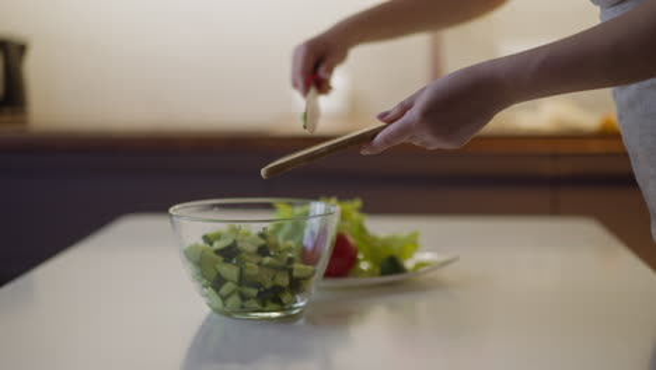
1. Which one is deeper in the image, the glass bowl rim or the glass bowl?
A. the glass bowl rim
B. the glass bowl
A
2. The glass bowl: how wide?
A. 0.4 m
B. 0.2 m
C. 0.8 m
B
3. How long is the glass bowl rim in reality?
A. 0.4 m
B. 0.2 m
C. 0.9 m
B
